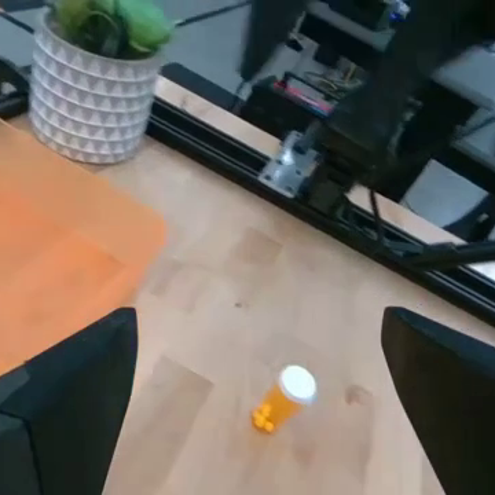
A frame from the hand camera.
Prompt: Align with the green plant seen at x=139, y=25: left or right?
Response: Measured against the claw, the green plant seen at x=139, y=25 lies left.

Prompt: Tell me the along-axis distance from the gripper's tips to the green plant seen at x=139, y=25.
Response: The remaining forward travel before the fingers are even with the green plant seen at x=139, y=25 is 0.395 m.

